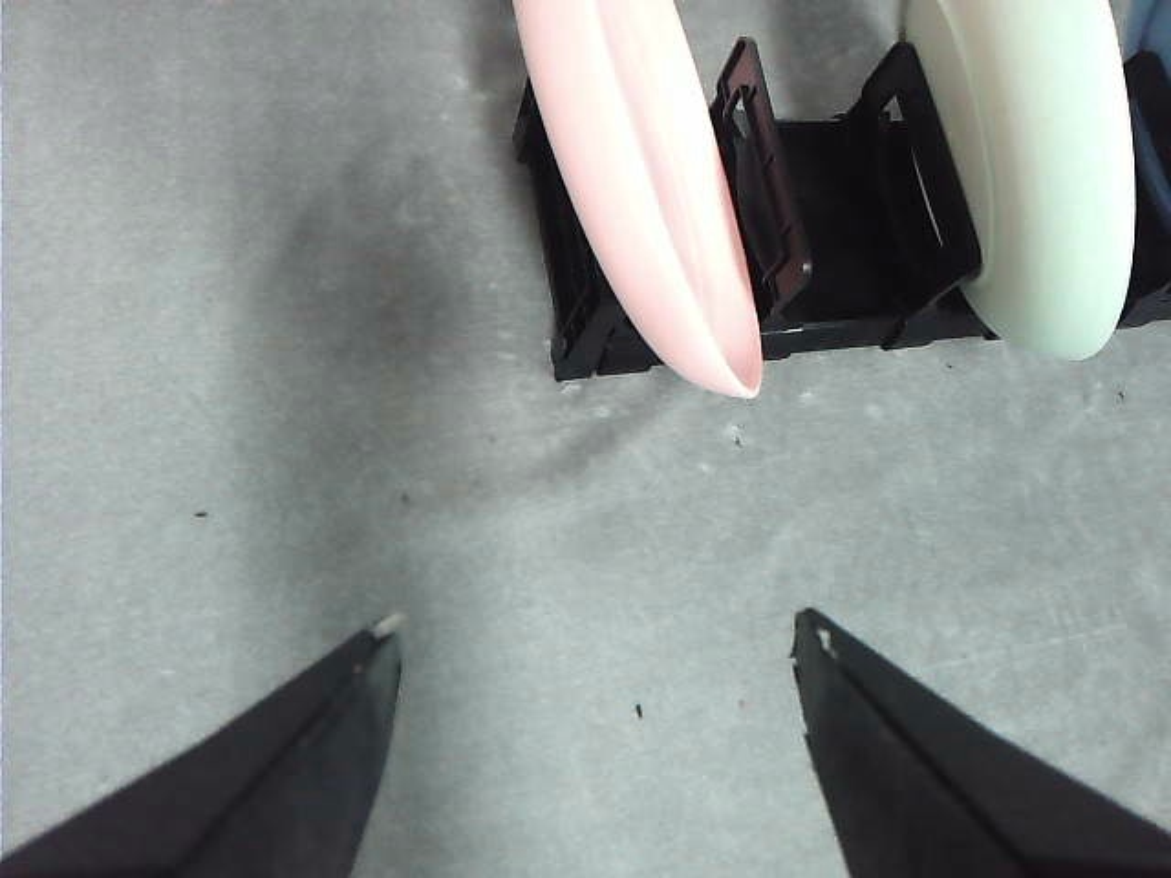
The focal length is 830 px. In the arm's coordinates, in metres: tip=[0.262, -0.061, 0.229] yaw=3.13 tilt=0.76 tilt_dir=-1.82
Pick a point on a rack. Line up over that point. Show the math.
Rack: at (824, 220)
Spot straight below the gripper: (485, 716)
Error right in the picture ≈ 0.150 m
Error up in the picture ≈ 0.227 m
Picture right, in the arm's axes = (cos(yaw), sin(yaw)) = (cos(3.13), sin(3.13)) = (-1.000, 0.012)
Picture up, in the arm's axes = (-sin(yaw), cos(yaw)) = (-0.012, -1.000)
Move = error right × picture right + error up × picture up = 0.150 × (-1.000, 0.012) + 0.227 × (-0.012, -1.000) = (-0.153, -0.225) m
Target = tip + move = (0.262, -0.061) + (-0.153, -0.225) = (0.109, -0.286) m
Length of the move = √((-0.153)² + (-0.225)²) = 0.272 m
Lined up already (within 0.02 m)? 0.272 ≥ 0.02, so no
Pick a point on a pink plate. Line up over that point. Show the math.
Pink plate: at (641, 183)
Spot straight below the gripper: (485, 716)
Error right in the picture ≈ 0.021 m
Error up in the picture ≈ 0.122 m
Picture right, in the arm's axes = (cos(yaw), sin(yaw)) = (cos(3.13), sin(3.13)) = (-1.000, 0.012)
Picture up, in the arm's axes = (-sin(yaw), cos(yaw)) = (-0.012, -1.000)
Move = error right × picture right + error up × picture up = 0.021 × (-1.000, 0.012) + 0.122 × (-0.012, -1.000) = (-0.022, -0.122) m
Target = tip + move = (0.262, -0.061) + (-0.022, -0.122) = (0.240, -0.183) m
Length of the move = √((-0.022)² + (-0.122)²) = 0.124 m
Lined up already (within 0.02 m)? 0.124 ≥ 0.02, so no
